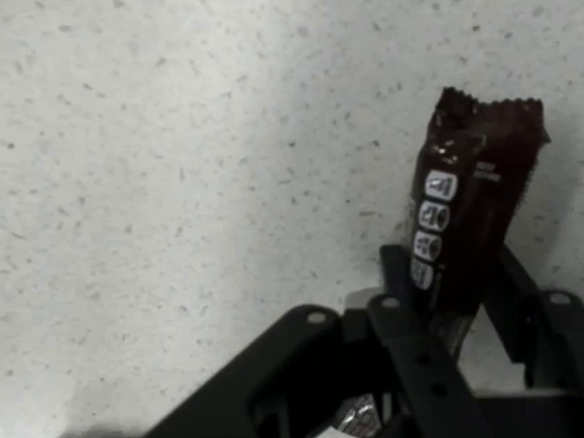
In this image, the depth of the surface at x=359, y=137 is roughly 6 in.
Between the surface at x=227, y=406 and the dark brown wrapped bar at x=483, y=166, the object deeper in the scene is the dark brown wrapped bar at x=483, y=166.
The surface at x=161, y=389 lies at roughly 8 in from the camera.
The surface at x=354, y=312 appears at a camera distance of 5 in.
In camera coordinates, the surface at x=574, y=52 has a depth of 5 in.
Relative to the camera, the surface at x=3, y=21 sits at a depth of 6 in.
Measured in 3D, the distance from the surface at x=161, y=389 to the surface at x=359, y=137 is 5 in.
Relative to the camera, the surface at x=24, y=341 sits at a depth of 8 in.
